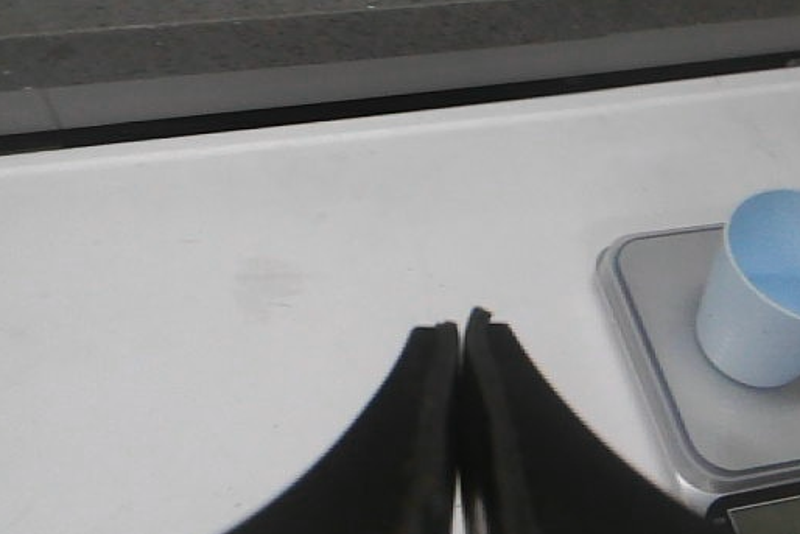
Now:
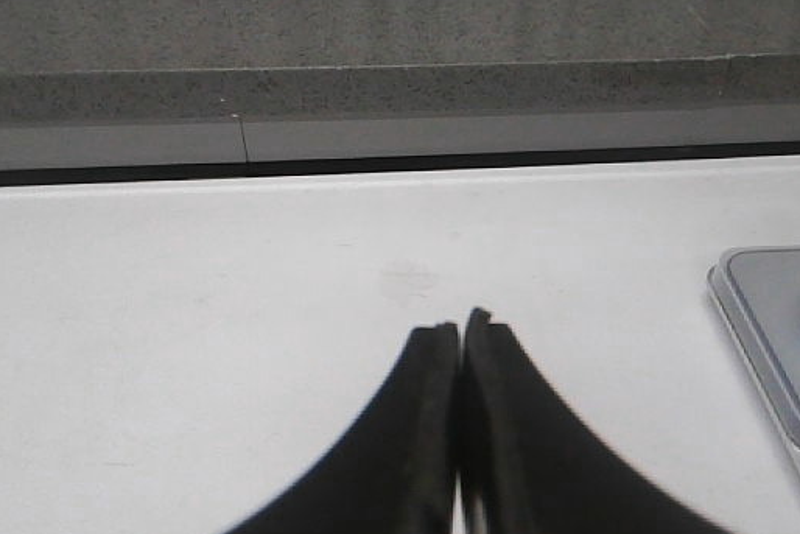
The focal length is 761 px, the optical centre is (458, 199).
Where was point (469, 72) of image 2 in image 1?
[317, 23]
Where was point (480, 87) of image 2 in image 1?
[333, 39]
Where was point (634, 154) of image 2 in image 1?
[517, 89]
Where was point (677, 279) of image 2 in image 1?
[563, 257]
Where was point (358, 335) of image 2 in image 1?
[208, 370]
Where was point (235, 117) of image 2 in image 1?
[29, 89]
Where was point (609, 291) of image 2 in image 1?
[490, 281]
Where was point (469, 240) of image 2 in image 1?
[333, 224]
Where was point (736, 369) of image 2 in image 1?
[623, 371]
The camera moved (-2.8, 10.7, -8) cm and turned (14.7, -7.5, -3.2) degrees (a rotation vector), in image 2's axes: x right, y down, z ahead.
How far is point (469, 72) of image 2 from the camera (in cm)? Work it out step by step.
Same point in image 1: (317, 23)
Lens distortion: small
Corrected for the turn = (317, 23) rotated by (-14.7, 7.5, 3.2) degrees = (425, 218)
Shift in y = 218 - 72 = 146 px
Pixels from centre = 218 - 199 = 19 px
Depth = (focal length · move down - pixels from centre · move ahead) / shift = (761 · 10.7 - 19 · (-8)) / 146 = (8142.7 - (-152)) / 146 = 8294.7 / 146 = 56.8 cm
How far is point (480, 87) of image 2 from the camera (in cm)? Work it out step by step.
Same point in image 1: (333, 39)
Lens distortion: small
Corrected for the turn = (333, 39) rotated by (-14.7, 7.5, 3.2) degrees = (439, 234)
Shift in y = 234 - 87 = 147 px
Pixels from centre = 234 - 199 = 35 px
Depth = (focal length · move down - pixels from centre · move ahead) / shift = (761 · 10.7 - 35 · (-8)) / 147 = (8142.7 - (-280)) / 147 = 8422.7 / 147 = 57.3 cm
